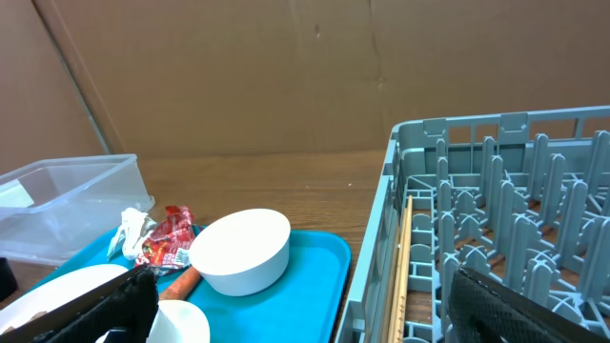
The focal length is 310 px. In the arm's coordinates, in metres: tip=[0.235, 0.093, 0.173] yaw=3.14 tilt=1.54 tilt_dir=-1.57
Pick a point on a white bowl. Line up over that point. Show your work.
White bowl: pixel (238, 252)
Where the gripper would land: below the image
Gap right in the image ≈ -0.118 m
Gap up in the image ≈ 0.235 m
Image right, in the arm's axes = (cos(yaw), sin(yaw)) = (cos(3.14), sin(3.14)) = (-1.000, 0.002)
Image up, in the arm's axes = (-sin(yaw), cos(yaw)) = (-0.002, -1.000)
Move = gap right × image right + gap up × image up = -0.118 × (-1.000, 0.002) + 0.235 × (-0.002, -1.000) = (0.118, -0.235) m
New position = tip + move = (0.235, 0.093) + (0.118, -0.235) = (0.353, -0.142) m
Length of the move = √(0.118² + (-0.235)²) = 0.263 m
Lined up before moving (within 0.02 m)? 0.263 ≥ 0.02, so no
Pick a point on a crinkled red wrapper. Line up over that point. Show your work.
Crinkled red wrapper: pixel (166, 247)
Where the gripper would land: below the image
Gap right in the image ≈ -0.222 m
Gap up in the image ≈ 0.258 m
Image right, in the arm's axes = (cos(yaw), sin(yaw)) = (cos(3.14), sin(3.14)) = (-1.000, 0.002)
Image up, in the arm's axes = (-sin(yaw), cos(yaw)) = (-0.002, -1.000)
Move = gap right × image right + gap up × image up = -0.222 × (-1.000, 0.002) + 0.258 × (-0.002, -1.000) = (0.221, -0.258) m
New position = tip + move = (0.235, 0.093) + (0.221, -0.258) = (0.456, -0.165) m
Length of the move = √(0.221² + (-0.258)²) = 0.340 m
Lined up before moving (within 0.02 m)? 0.340 ≥ 0.02, so no
